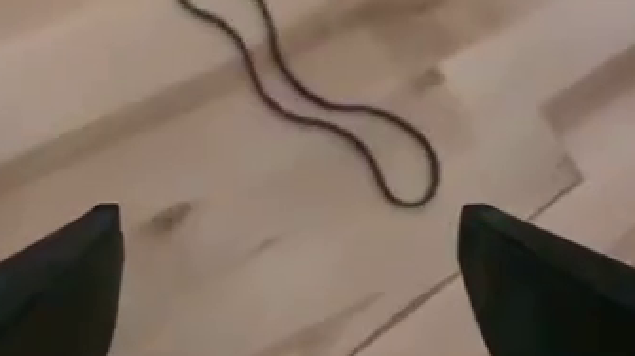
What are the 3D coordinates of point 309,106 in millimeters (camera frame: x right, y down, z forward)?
(-4, -32, 274)

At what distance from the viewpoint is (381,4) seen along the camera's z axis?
0.303 metres

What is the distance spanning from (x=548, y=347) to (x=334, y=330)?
6.88 inches

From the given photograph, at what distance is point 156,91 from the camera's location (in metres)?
0.245

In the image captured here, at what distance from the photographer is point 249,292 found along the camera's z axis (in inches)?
9.62

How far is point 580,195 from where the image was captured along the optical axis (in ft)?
1.077

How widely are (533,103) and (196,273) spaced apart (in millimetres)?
198

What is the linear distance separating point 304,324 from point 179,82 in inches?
4.36

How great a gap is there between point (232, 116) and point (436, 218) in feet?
0.343

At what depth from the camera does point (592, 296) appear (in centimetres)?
7.8

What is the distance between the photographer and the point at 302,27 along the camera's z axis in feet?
0.921

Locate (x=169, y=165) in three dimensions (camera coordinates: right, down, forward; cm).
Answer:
(-5.9, -0.5, 24.1)

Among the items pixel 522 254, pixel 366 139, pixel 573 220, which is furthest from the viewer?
pixel 573 220

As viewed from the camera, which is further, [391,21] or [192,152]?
[391,21]

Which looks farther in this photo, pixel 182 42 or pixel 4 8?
pixel 182 42

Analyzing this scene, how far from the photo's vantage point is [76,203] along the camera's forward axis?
22.2 centimetres

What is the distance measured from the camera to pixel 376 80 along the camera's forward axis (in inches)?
11.49

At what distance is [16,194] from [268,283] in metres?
0.103

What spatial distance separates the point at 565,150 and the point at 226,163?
0.598ft

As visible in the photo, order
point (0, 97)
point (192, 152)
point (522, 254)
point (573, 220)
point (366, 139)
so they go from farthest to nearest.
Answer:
point (573, 220), point (366, 139), point (192, 152), point (0, 97), point (522, 254)

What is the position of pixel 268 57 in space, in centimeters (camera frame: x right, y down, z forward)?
(-2.2, -5.4, 27.0)

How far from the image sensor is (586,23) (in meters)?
0.361

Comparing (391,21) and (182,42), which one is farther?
(391,21)
